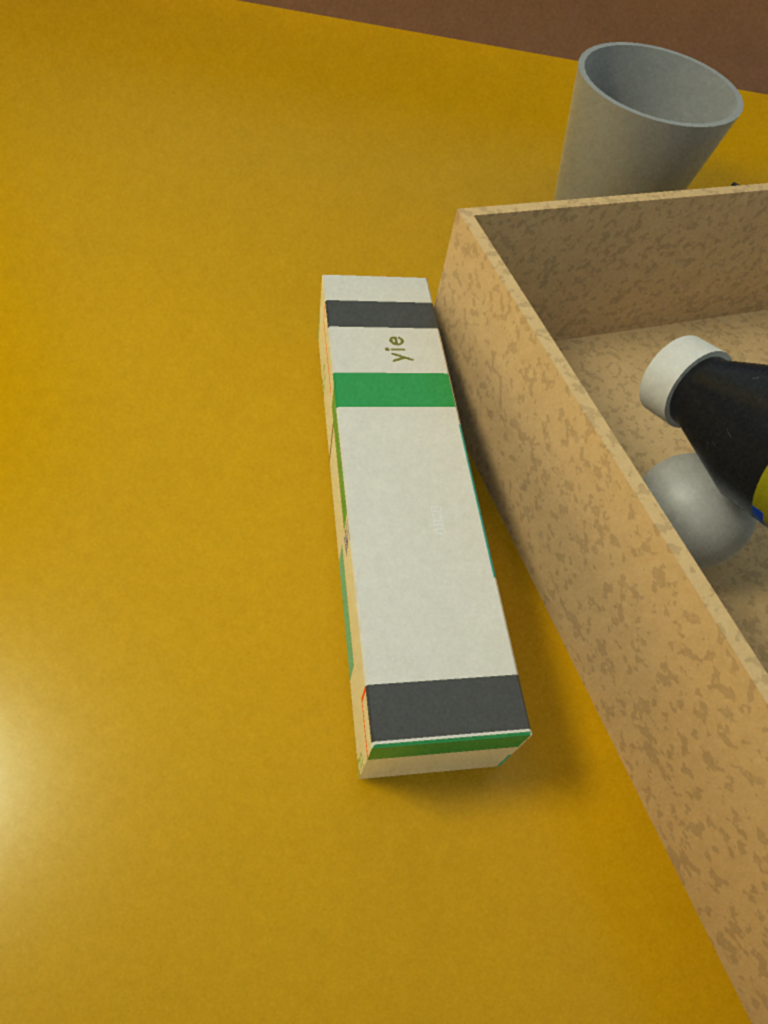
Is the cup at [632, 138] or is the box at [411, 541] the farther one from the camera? cup
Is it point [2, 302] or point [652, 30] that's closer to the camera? point [2, 302]
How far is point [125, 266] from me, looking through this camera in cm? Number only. 32.8
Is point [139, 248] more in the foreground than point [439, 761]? No
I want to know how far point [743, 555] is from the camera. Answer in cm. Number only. 27.6
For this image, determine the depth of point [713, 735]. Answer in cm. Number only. 18.1
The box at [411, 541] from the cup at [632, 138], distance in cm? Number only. 23.6
